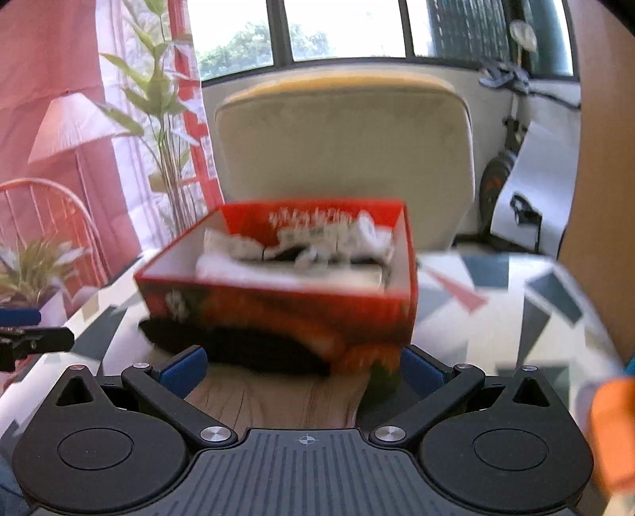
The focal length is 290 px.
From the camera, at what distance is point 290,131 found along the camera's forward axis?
401mm

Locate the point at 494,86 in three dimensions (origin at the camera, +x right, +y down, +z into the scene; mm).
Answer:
(705, -708, 750)

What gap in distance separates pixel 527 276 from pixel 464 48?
5.463 feet

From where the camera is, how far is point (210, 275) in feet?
1.00

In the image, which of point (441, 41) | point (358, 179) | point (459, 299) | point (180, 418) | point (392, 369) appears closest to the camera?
point (180, 418)

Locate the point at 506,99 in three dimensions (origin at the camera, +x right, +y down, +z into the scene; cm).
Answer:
(116.5, -102.8, 116.7)

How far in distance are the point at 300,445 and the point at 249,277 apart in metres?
0.26

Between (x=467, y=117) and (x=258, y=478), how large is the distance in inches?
18.79

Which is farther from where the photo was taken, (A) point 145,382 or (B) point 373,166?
(B) point 373,166

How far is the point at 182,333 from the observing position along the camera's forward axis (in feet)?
1.00

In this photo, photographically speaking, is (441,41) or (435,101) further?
(441,41)

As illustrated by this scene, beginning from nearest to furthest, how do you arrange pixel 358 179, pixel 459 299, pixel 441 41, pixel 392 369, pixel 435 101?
pixel 392 369 → pixel 435 101 → pixel 459 299 → pixel 358 179 → pixel 441 41

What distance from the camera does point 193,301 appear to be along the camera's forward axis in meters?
0.29

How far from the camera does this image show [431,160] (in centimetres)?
40.2

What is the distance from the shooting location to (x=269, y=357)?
0.29 meters

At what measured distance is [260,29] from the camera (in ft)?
4.26

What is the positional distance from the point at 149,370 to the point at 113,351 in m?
0.39

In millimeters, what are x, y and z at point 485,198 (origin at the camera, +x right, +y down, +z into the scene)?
(987, -432, 1343)

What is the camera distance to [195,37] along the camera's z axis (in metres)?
1.33

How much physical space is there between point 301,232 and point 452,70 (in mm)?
1519

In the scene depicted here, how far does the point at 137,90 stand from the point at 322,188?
56.4cm

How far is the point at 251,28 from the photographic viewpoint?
129.7 cm
